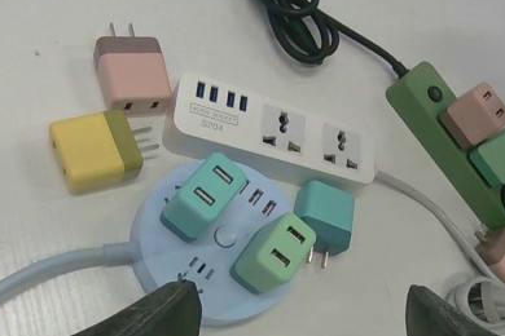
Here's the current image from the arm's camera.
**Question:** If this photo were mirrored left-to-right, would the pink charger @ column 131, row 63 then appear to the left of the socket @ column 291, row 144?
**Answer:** no

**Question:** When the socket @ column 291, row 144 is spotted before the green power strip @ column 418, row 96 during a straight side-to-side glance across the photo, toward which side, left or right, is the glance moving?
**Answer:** right

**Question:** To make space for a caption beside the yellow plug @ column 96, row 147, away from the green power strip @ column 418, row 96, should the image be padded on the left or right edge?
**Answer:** left

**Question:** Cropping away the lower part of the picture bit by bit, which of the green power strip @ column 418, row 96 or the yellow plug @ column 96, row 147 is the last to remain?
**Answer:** the green power strip

